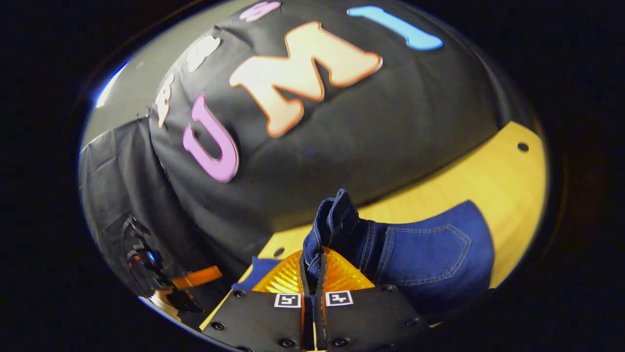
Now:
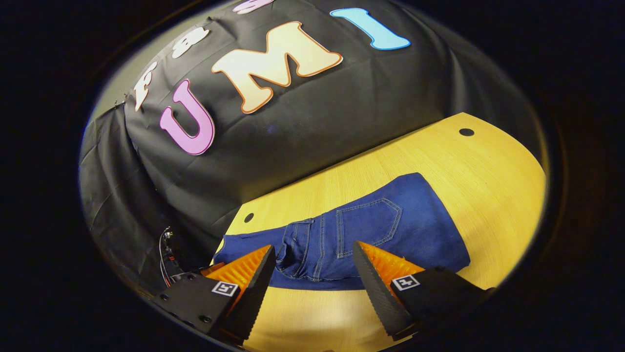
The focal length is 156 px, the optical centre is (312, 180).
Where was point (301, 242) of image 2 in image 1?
hidden
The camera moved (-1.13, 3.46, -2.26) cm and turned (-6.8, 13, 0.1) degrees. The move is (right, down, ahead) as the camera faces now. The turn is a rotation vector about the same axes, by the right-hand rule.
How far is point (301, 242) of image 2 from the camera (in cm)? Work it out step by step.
Match in image 1: hidden, so can't triangulate
Depth by eye ≈ 29.1 cm
